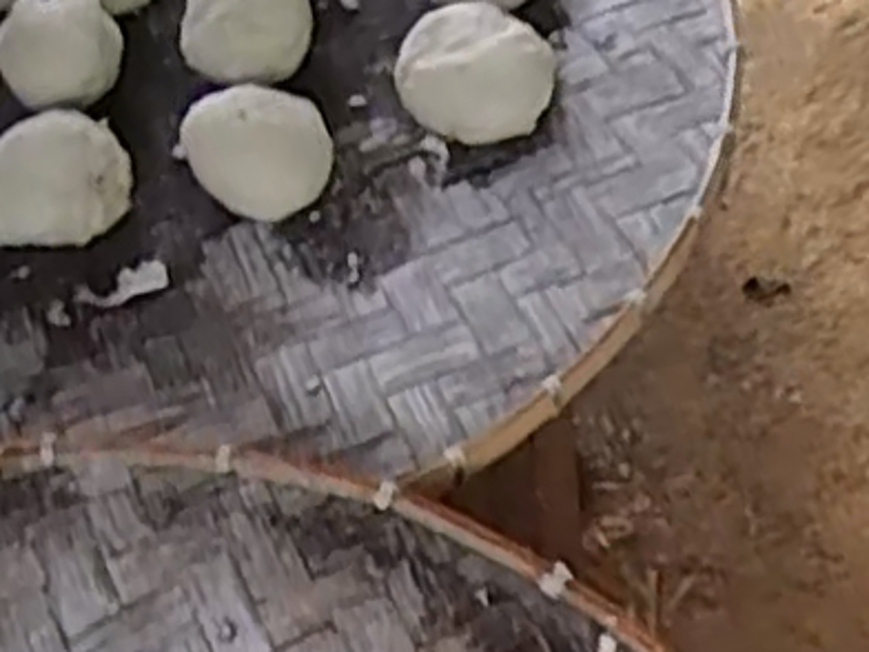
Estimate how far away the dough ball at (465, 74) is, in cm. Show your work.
Endpoints: (393, 74), (556, 74)
Real size ≈ 9.2 cm
Size in the image = 556 - 393 = 163 px
Focal length ≈ 1360 px
Depth = focal length * real size / size in the image = 1360 * 9.2 / 163 = 76.8 cm
